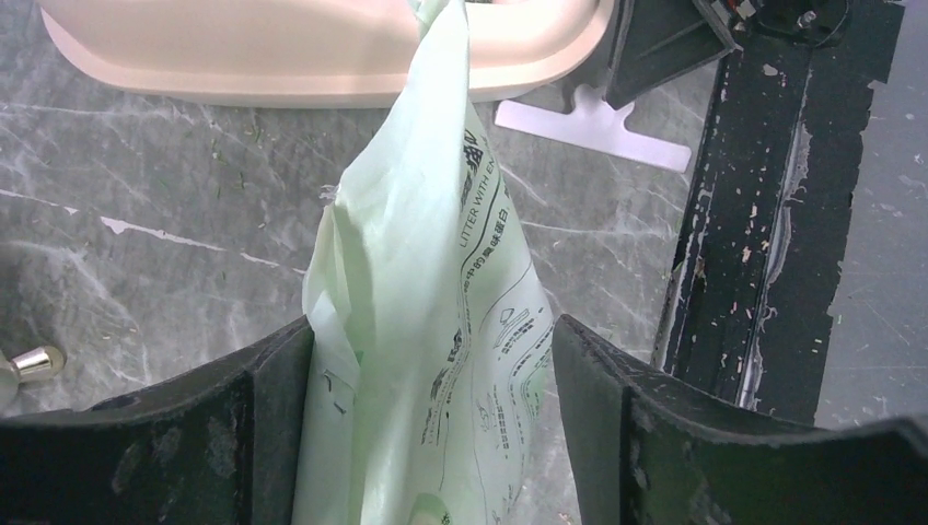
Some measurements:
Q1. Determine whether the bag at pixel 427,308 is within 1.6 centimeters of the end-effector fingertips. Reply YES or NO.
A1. NO

